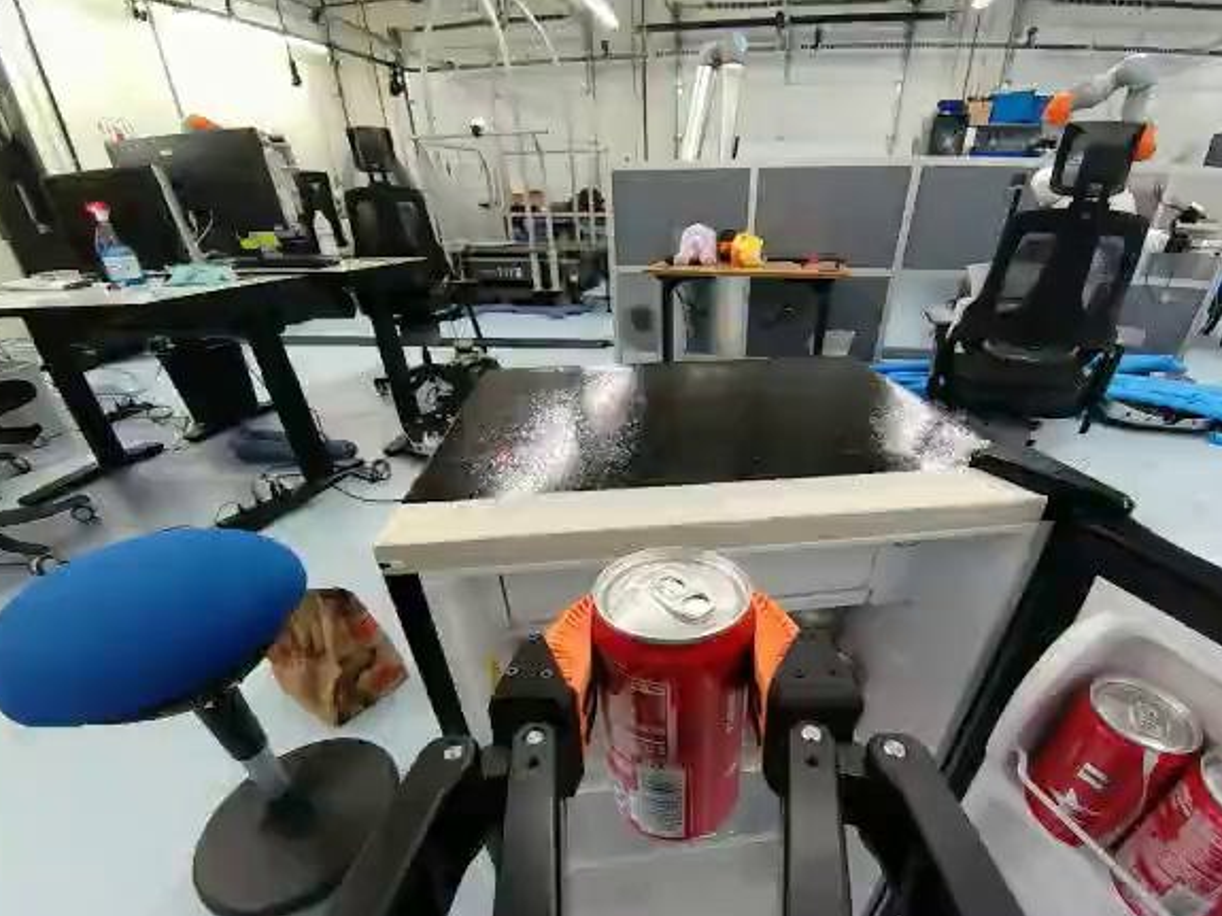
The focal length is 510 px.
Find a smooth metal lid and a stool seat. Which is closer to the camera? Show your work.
Smooth metal lid: at (674, 594), depth ~ 18.5 cm
Stool seat: at (154, 619), depth ~ 54.0 cm
Comparison: 18.5 < 54.0
Closer to the camera: smooth metal lid
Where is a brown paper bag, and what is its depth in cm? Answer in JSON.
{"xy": [334, 657], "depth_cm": 105.1}
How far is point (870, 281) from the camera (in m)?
2.977
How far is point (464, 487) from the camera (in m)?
0.346
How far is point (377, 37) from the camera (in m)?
6.046
